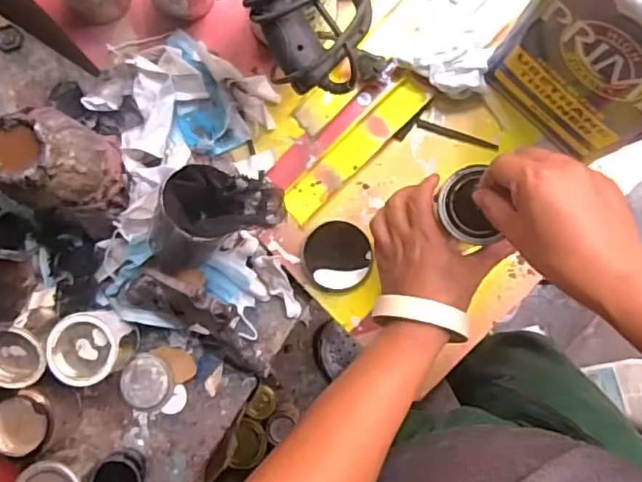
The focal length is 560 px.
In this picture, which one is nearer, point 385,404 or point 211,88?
point 385,404

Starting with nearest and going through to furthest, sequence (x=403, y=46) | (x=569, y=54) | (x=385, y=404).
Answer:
(x=385, y=404) → (x=569, y=54) → (x=403, y=46)

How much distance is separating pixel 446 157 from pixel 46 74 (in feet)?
1.61

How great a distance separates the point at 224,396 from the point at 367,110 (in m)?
0.37

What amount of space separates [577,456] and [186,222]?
35.3cm

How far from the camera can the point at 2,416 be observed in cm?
59.1

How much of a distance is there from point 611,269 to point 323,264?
319 millimetres

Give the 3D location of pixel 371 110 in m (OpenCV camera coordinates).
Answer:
(0.058, -0.150, 0.634)

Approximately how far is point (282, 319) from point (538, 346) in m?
0.41

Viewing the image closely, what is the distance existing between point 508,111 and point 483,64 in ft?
0.20

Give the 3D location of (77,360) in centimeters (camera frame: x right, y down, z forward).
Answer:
(-25.6, 12.6, 59.0)

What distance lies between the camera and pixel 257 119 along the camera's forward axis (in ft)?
2.09

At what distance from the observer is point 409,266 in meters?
0.51

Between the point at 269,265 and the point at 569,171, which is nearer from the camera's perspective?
the point at 569,171

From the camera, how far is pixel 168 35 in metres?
0.64

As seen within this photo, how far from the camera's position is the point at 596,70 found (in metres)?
0.46

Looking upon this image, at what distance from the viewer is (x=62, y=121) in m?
0.52

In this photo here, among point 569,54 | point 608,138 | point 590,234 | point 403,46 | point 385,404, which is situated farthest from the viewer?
point 403,46

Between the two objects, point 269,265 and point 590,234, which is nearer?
point 590,234

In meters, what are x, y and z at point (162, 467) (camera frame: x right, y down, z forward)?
(-0.180, 0.258, 0.643)

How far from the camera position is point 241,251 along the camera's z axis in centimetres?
63.4

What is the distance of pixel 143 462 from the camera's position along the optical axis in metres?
0.62

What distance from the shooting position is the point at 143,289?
58.2 centimetres
